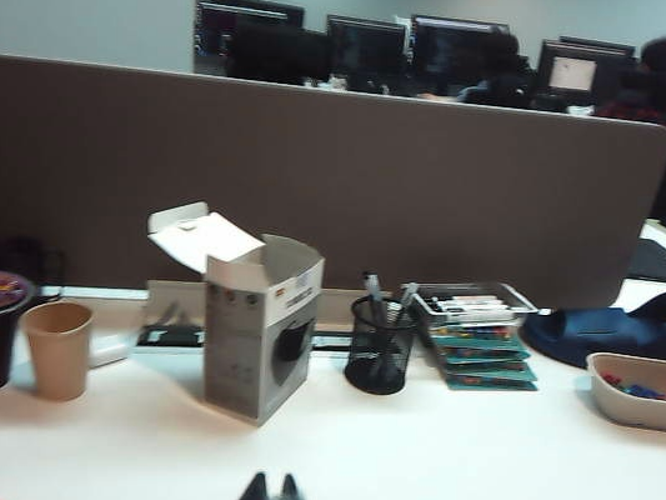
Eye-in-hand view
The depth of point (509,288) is 87.5 centimeters.
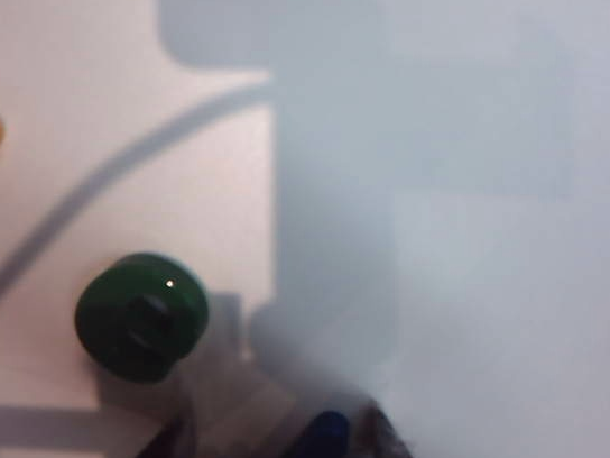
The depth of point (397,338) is 9.8 centimeters.
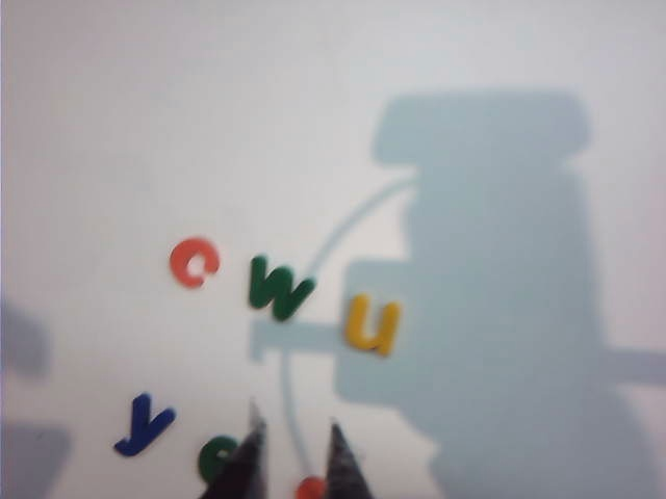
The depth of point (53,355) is 25.5 centimeters.
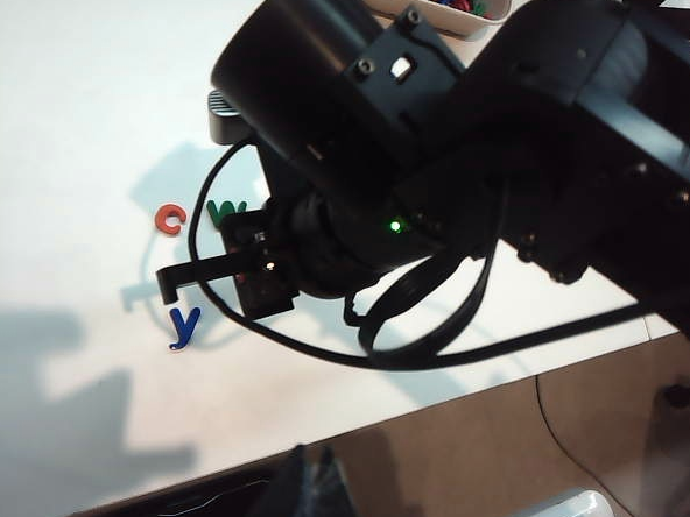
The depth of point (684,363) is 172.7 centimeters.
